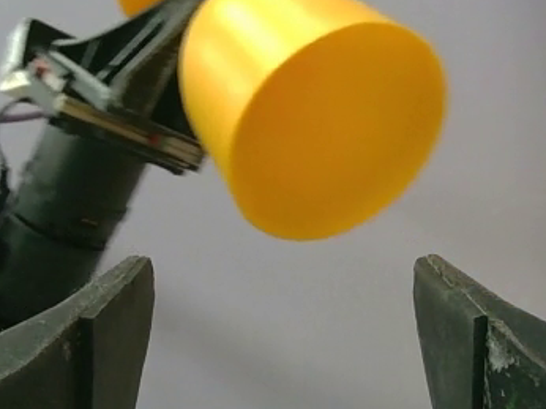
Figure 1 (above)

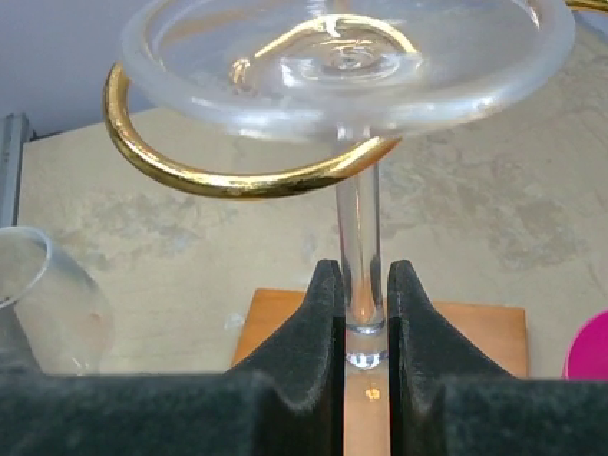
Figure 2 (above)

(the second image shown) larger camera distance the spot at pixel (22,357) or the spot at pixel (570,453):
the spot at pixel (22,357)
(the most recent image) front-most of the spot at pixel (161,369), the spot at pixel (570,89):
the spot at pixel (161,369)
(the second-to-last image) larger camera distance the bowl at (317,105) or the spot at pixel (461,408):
the bowl at (317,105)
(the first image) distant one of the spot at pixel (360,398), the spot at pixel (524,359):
the spot at pixel (360,398)
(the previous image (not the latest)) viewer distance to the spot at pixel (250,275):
72.6 cm
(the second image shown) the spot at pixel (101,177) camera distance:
62.5 cm
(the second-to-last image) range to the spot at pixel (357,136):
20.9 cm
